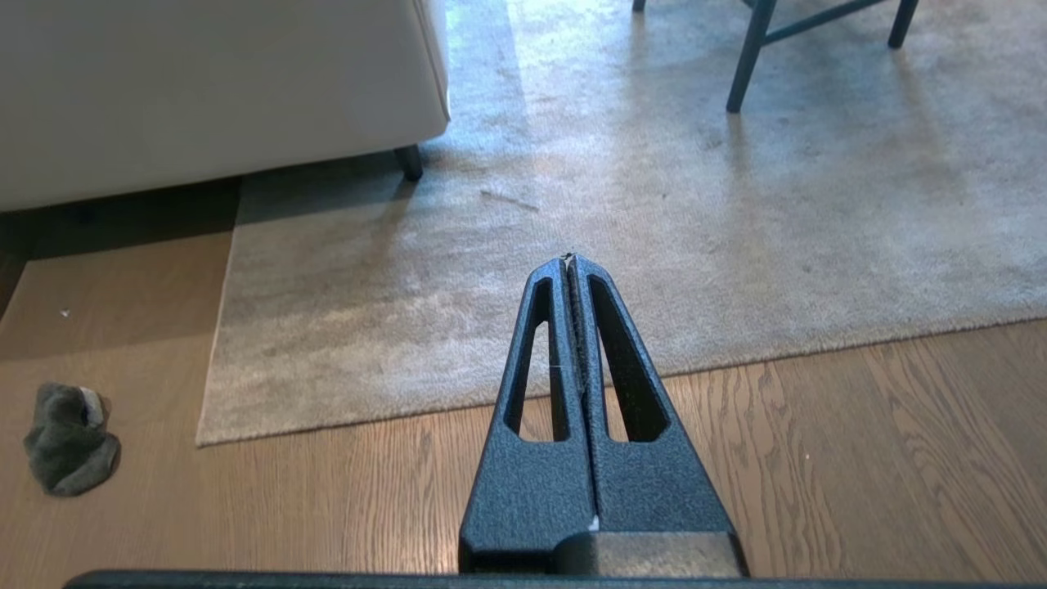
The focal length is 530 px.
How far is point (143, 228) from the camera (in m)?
0.990
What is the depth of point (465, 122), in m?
1.042
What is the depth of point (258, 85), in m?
0.701
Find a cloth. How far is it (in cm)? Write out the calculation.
Position in the image: (67, 438)
Endpoints: (63, 497), (82, 387)
Span in pixels = √((82 - 63)² + (497 - 387)²) = 112 px
Physical span ≈ 15.5 cm
Distance from the camera = focal length × physical span / span in pixels = 530 × 15.5 / 112 = 73.3 cm
